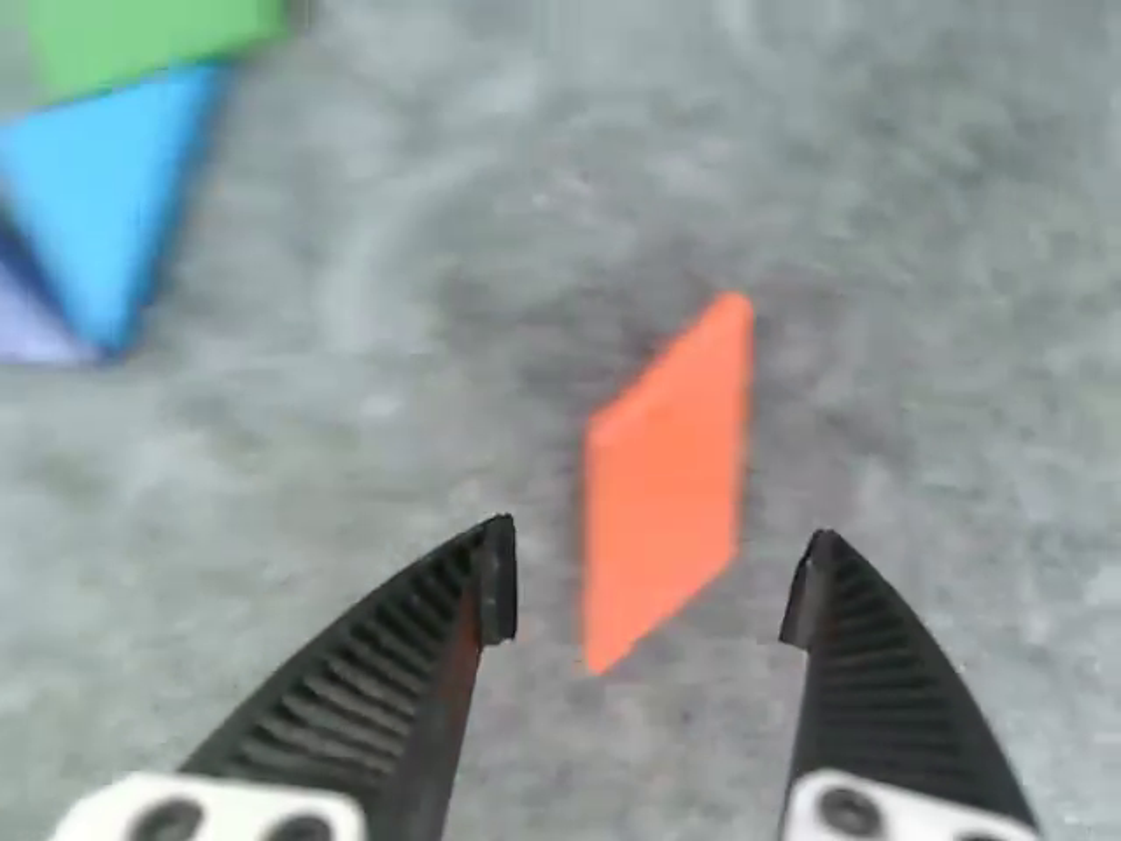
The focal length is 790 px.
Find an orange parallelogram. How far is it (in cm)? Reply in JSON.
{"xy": [666, 479], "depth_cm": 14.6}
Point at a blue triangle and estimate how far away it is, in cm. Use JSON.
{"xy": [105, 176], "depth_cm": 12.2}
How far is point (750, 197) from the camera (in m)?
0.138
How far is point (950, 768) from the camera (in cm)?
7.9
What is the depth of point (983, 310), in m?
0.147
